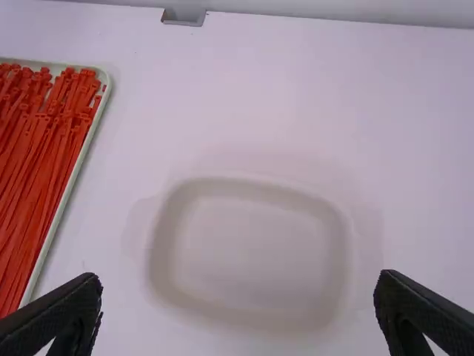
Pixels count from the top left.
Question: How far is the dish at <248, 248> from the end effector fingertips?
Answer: 206mm

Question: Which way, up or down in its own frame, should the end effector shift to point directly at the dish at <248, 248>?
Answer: down

